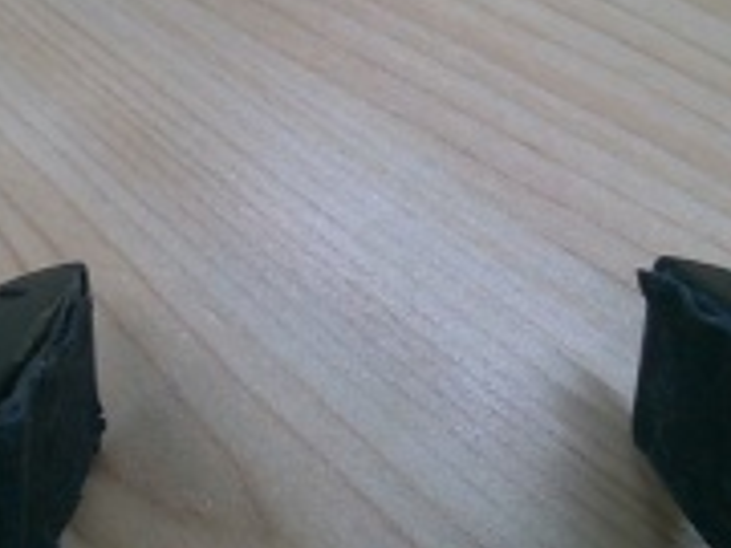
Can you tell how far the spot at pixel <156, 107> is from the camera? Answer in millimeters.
The depth is 130 millimeters.
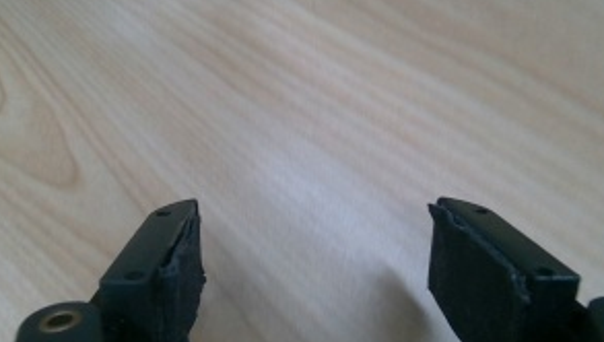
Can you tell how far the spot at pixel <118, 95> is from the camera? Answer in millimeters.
The depth is 139 millimeters.
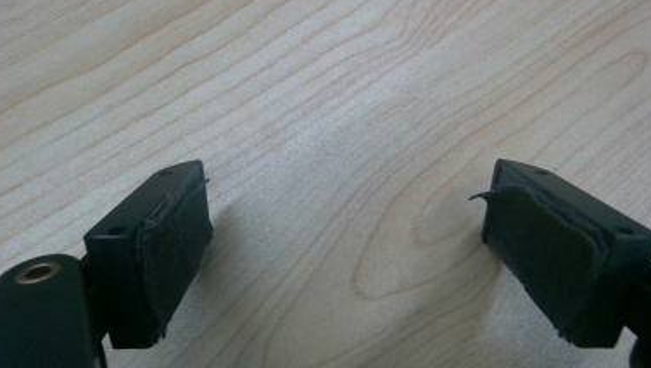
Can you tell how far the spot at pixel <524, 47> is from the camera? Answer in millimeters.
The depth is 130 millimeters.
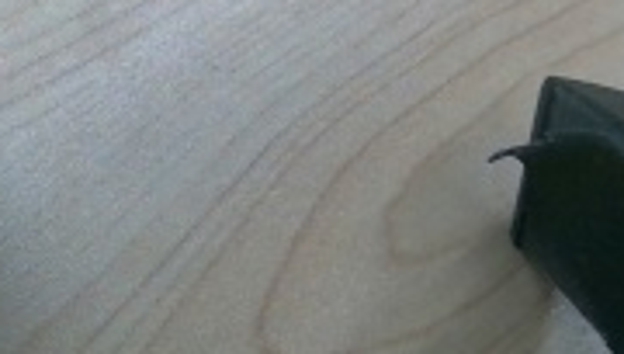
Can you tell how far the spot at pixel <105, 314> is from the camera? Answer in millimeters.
The depth is 94 millimeters.
